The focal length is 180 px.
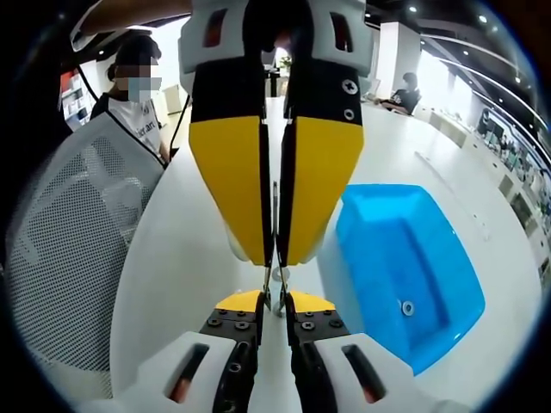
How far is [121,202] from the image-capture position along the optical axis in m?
0.19

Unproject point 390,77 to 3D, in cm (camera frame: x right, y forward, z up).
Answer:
(232.0, 242.5, 274.0)

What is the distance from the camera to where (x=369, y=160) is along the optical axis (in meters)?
0.30

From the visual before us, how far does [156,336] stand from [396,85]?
14.325ft

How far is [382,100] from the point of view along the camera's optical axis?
165.8cm

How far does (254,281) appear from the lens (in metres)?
0.15

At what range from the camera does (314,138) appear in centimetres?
4.6

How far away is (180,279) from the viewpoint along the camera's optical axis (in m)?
0.15

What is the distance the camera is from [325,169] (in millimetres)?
49

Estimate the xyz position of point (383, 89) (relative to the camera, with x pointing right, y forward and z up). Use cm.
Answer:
(213.6, 259.9, 242.6)

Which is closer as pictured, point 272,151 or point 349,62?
point 349,62

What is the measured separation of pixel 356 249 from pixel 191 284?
5.89 inches

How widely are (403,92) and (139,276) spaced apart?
8.474ft

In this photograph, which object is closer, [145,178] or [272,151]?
[145,178]

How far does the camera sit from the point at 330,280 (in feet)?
0.50

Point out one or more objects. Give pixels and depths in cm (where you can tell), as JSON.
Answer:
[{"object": "person", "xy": [139, 95]}, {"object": "blue container", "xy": [430, 259], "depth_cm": 14.7}]

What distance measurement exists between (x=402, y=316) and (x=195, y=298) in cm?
18.9

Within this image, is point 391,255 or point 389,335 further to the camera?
point 391,255
